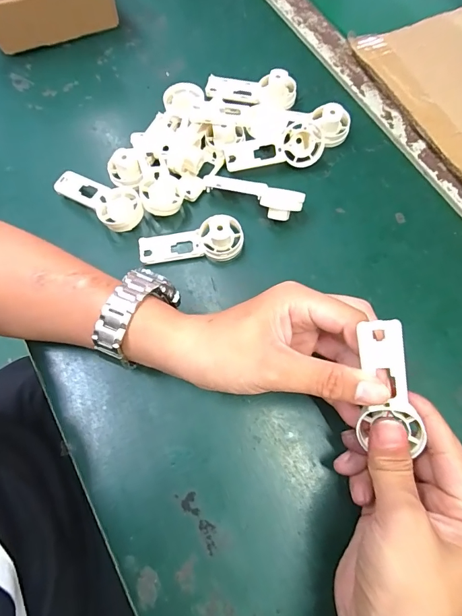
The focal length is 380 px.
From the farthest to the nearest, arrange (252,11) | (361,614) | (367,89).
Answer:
(252,11) → (367,89) → (361,614)

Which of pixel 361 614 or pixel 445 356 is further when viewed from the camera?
pixel 445 356

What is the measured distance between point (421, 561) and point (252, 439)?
0.138 meters

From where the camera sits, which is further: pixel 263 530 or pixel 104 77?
pixel 104 77

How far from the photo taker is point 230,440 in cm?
30.1

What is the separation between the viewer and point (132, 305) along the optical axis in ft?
0.866

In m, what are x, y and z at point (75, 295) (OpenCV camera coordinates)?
(-0.111, -0.009, 0.272)

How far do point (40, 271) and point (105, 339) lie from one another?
0.072m

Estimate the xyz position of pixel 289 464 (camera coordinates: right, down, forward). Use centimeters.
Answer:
(4.5, 12.0, 29.2)

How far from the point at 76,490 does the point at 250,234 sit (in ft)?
1.084

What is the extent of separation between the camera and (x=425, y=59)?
415 millimetres

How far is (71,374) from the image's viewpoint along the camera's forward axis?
12.61 inches

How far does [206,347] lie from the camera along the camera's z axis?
0.240 meters

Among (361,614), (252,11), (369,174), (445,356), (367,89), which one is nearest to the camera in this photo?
(361,614)

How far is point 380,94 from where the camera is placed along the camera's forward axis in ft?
1.346

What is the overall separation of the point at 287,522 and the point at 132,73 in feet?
1.547

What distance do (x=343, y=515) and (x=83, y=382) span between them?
0.749 ft

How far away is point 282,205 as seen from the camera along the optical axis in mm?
336

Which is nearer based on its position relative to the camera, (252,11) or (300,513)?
(300,513)

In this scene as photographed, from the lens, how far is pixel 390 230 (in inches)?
13.89

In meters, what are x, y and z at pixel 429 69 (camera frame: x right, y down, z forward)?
(0.213, -0.255, 0.409)

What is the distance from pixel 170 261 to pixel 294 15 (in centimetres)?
34.7

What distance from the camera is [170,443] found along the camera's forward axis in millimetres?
301
